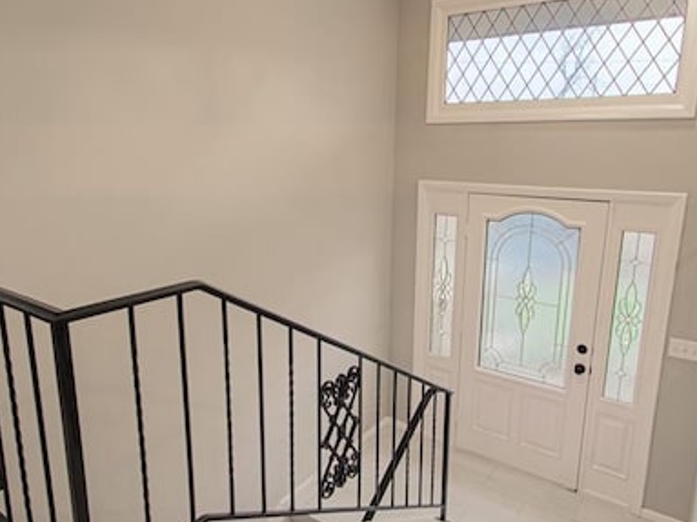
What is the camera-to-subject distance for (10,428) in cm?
224

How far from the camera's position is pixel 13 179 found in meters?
2.16

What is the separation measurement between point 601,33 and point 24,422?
155 inches

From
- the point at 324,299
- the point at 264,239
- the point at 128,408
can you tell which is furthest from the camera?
the point at 324,299

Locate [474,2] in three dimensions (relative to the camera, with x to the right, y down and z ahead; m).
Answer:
(0.92, -1.87, 3.98)

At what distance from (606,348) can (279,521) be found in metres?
2.64

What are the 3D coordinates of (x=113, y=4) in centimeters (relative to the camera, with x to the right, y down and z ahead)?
(-100, -110, 242)

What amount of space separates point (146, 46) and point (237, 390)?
6.26 ft

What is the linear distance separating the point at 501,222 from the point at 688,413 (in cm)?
182

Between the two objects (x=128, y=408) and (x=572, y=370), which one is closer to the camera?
(x=128, y=408)

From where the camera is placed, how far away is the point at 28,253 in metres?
2.24

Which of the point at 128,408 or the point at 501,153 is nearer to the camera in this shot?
the point at 128,408

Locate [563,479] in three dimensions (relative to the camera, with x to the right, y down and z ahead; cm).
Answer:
(168, 170, 413)

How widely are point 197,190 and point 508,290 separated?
98.1 inches

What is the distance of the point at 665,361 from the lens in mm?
3579

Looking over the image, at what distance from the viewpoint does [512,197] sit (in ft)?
13.2

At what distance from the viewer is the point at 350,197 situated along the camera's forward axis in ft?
13.3

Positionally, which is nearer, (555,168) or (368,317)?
(555,168)

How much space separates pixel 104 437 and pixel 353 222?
2274mm

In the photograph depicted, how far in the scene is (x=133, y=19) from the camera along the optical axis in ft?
8.18

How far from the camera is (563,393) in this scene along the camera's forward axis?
13.3 feet

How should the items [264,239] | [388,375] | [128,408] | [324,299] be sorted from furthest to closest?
1. [388,375]
2. [324,299]
3. [264,239]
4. [128,408]

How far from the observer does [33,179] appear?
2221mm
